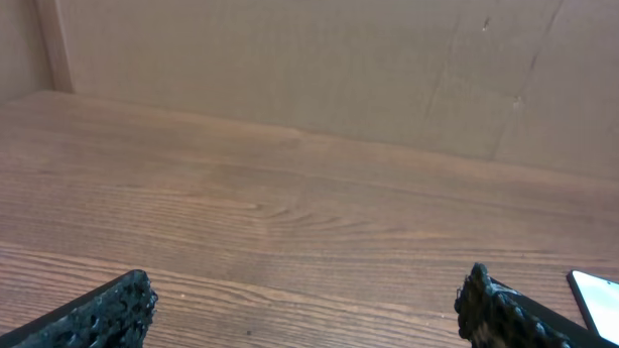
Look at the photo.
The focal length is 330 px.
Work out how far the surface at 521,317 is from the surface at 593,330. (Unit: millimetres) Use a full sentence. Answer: Measured point to point, the surface at 521,317 and the surface at 593,330 are 334 mm apart.
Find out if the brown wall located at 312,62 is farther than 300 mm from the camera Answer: Yes.
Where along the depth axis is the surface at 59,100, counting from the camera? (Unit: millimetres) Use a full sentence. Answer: The distance from the camera to the surface at 59,100 is 603 mm.
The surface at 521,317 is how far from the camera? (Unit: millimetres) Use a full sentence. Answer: The depth of the surface at 521,317 is 73 mm.
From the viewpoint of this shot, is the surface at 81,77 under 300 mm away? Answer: No.
